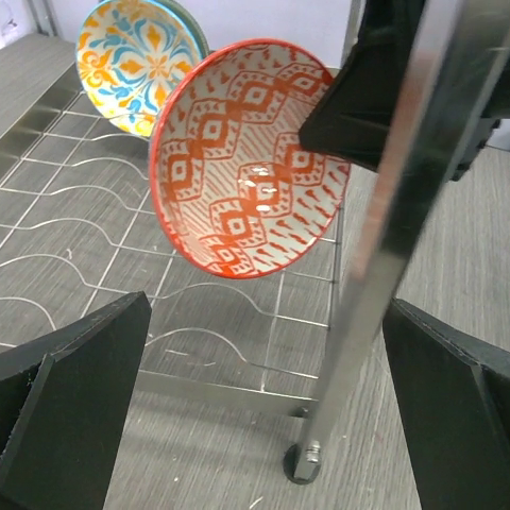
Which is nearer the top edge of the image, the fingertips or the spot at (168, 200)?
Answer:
The spot at (168, 200)
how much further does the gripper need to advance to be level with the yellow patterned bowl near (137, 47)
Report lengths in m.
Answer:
0.345 metres
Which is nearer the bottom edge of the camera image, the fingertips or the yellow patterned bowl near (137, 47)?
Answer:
The fingertips
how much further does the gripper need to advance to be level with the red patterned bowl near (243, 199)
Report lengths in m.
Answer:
0.105 metres
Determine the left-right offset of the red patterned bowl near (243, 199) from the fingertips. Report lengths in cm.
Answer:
1.5 centimetres to the left
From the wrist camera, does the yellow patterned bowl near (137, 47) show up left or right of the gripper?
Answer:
Left
